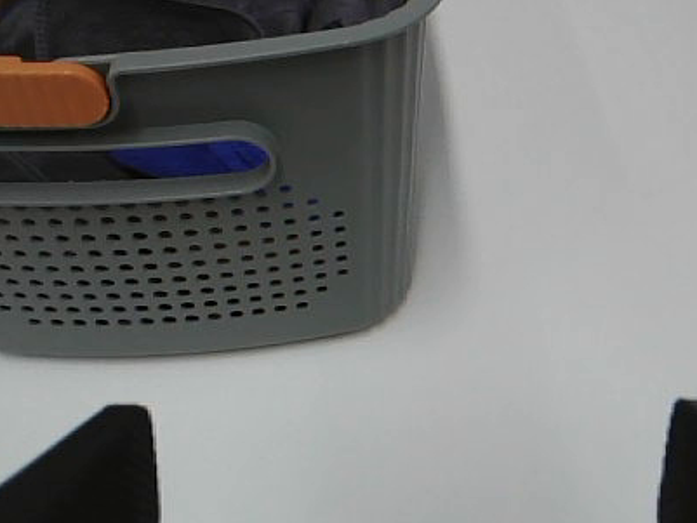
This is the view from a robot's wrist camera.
I'd like to know which is nearer the camera: the basket seen at <351, 155> or the surface at <256, 16>. Answer: the basket seen at <351, 155>
I'd like to know which is nearer the camera: the surface at <72, 103> or the surface at <565, 456>. Answer: the surface at <72, 103>
I'd like to know which is nearer the camera: the surface at <284, 501> or the surface at <471, 162>. Answer: the surface at <284, 501>
What is the Euclidean distance between the basket seen at <351, 155> and the surface at <565, 456>? Answer: 170 millimeters
Range to the surface at <595, 428>? Answer: 393 millimeters
